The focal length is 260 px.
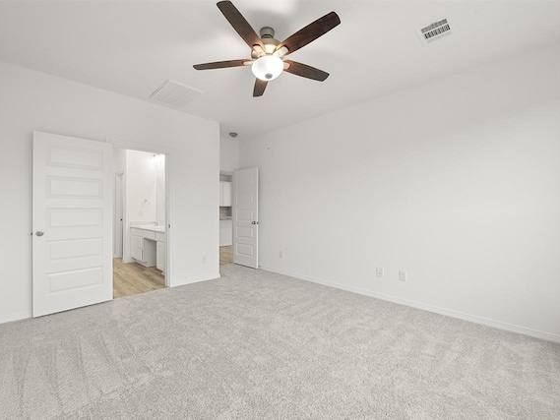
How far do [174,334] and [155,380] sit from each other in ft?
2.26

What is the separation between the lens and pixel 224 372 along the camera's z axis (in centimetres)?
195

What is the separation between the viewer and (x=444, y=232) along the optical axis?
3178 millimetres

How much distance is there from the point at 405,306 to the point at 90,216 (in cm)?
417

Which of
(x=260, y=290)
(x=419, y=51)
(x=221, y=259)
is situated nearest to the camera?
(x=419, y=51)

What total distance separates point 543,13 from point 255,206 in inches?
174

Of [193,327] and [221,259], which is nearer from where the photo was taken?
[193,327]

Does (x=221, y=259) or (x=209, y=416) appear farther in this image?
(x=221, y=259)

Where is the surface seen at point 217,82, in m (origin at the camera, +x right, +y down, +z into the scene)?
(-0.78, -1.57, 3.18)

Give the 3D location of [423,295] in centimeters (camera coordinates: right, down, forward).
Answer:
(179, 107, 332)

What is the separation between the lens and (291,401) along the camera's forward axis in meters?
1.68

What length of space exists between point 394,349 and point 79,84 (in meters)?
4.59

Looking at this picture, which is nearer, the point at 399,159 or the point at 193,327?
the point at 193,327

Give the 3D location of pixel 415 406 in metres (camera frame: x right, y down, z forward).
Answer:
(0.85, 1.24, 1.67)

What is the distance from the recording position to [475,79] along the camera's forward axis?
2954 millimetres

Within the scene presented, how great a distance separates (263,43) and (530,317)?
3607 millimetres

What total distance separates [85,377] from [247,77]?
10.6ft

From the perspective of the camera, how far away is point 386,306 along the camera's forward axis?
3.40 m

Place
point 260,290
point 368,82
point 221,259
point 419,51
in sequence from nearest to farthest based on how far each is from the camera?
point 419,51
point 368,82
point 260,290
point 221,259

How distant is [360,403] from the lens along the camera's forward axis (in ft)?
5.52

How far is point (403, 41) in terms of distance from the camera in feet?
8.14

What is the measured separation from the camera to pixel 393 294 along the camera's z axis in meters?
3.58

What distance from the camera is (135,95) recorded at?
356 centimetres
